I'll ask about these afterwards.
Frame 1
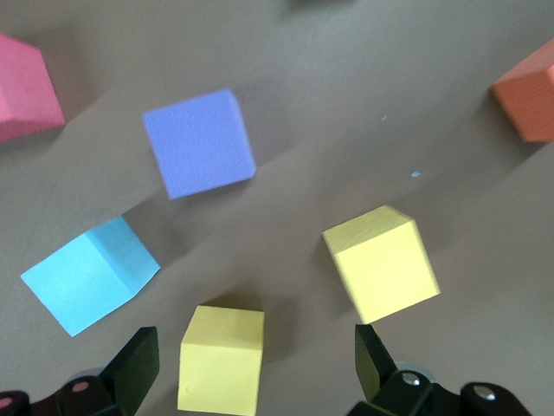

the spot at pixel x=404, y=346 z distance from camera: 13 inches.
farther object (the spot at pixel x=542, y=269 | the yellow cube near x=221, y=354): The spot at pixel x=542, y=269.
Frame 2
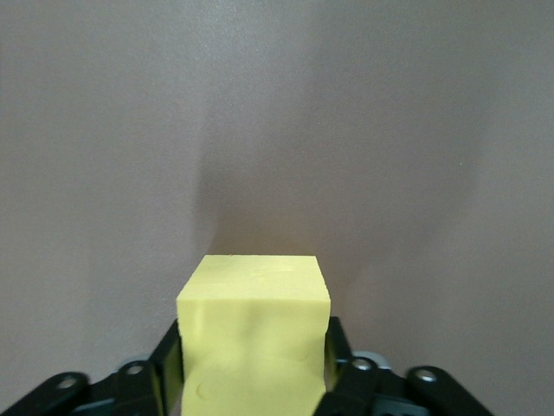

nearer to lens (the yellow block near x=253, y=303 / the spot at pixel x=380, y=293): The yellow block near x=253, y=303.
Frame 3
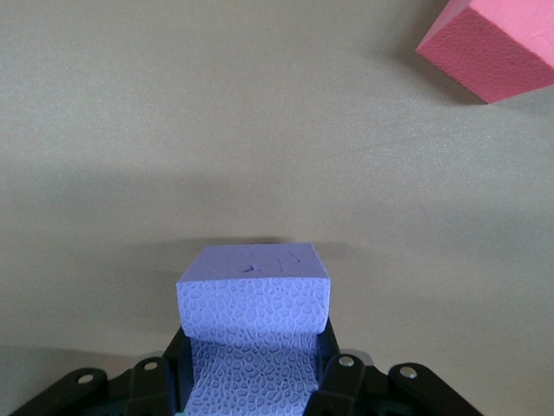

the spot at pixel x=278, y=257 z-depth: 6 inches.
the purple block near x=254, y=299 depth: 5 inches.
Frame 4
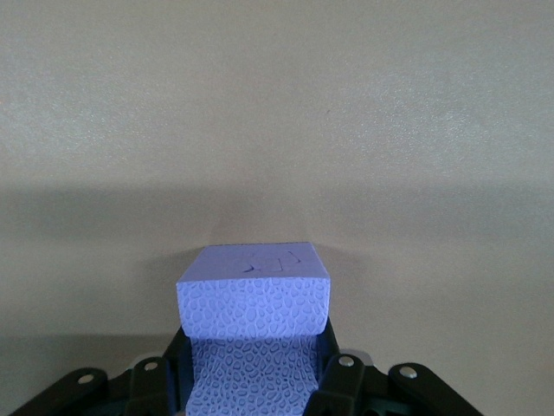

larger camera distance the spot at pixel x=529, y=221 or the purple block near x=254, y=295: The spot at pixel x=529, y=221.
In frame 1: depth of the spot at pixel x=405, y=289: 10 inches.
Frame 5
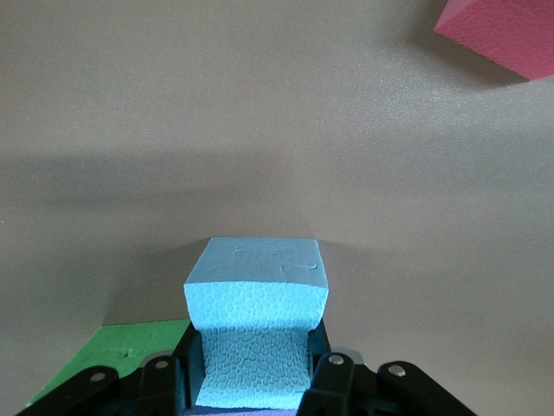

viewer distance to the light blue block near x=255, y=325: 5 inches.
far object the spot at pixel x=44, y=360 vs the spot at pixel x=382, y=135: The spot at pixel x=44, y=360.
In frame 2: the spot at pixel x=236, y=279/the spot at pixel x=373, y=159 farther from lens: The spot at pixel x=373, y=159.
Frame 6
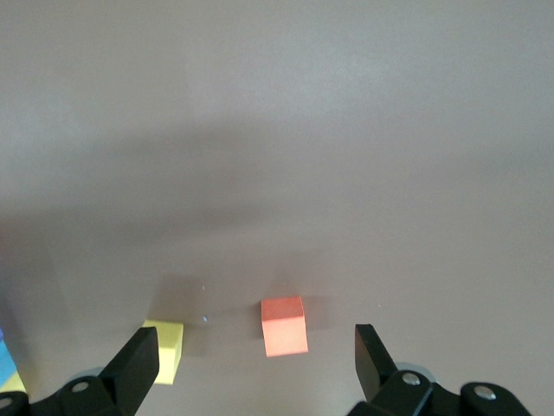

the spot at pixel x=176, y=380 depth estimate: 22 inches.
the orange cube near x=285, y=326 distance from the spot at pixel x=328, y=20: 16 inches.
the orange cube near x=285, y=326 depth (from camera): 19 inches.
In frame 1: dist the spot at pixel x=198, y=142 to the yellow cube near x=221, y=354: 6 inches.
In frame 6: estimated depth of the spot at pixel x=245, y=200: 19 inches.
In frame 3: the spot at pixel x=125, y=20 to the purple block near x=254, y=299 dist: 7 inches.
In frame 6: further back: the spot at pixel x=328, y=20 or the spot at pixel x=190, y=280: The spot at pixel x=190, y=280.
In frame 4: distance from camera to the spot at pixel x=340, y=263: 8 inches.
